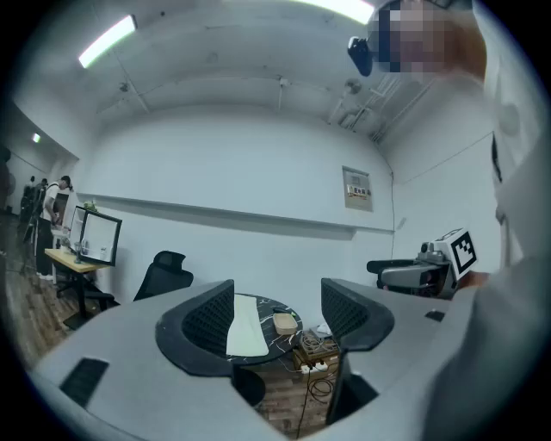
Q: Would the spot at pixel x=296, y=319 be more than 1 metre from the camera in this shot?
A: No.
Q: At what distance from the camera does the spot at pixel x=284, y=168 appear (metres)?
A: 1.31 metres.
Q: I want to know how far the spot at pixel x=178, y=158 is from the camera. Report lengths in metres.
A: 1.21 metres.
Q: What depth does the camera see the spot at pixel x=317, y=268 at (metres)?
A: Looks like 1.26 metres.
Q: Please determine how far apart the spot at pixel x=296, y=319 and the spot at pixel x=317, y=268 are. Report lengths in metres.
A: ~0.64 metres
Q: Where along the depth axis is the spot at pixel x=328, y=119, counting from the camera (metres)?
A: Its depth is about 1.55 metres.
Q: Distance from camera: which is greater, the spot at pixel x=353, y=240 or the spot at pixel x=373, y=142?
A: That would be the spot at pixel x=373, y=142.
